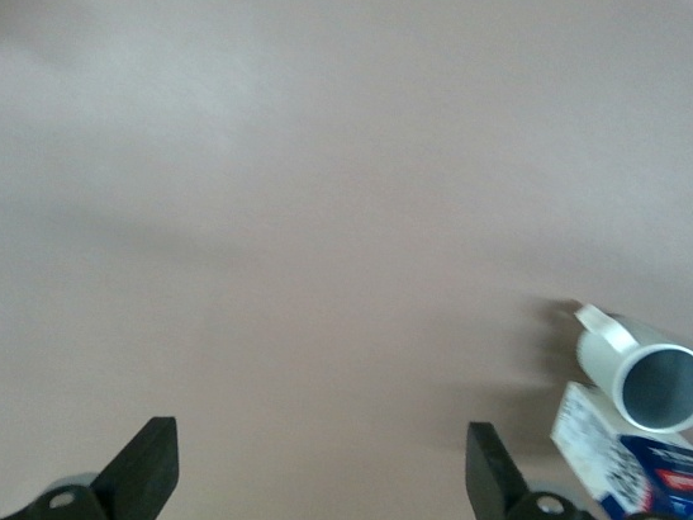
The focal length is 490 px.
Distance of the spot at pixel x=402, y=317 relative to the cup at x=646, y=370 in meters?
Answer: 0.253
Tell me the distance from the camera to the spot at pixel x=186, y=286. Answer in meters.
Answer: 0.542
